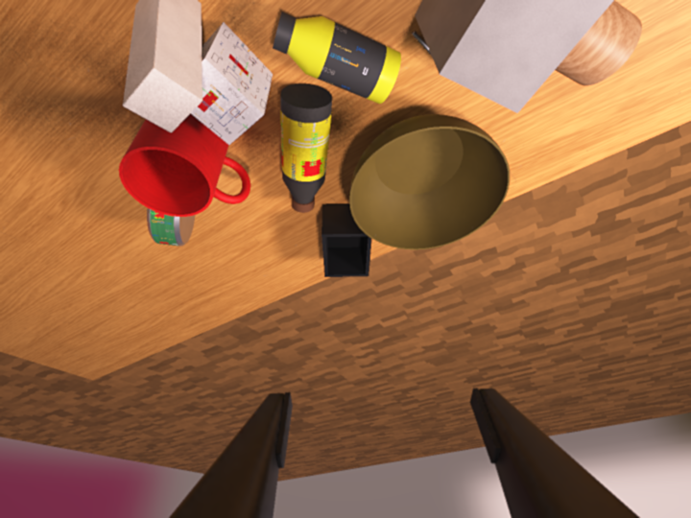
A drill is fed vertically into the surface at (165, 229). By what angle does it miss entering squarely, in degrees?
13°
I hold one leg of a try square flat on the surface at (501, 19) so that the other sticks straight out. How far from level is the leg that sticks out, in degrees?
90°
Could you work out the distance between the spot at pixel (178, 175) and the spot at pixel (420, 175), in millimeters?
292 mm
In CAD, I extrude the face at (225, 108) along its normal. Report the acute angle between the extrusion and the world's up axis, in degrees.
0°
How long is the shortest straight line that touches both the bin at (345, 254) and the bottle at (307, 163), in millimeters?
22 mm
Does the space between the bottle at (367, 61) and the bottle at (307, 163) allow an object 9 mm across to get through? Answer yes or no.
Yes
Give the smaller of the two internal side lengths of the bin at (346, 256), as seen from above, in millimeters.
55 mm
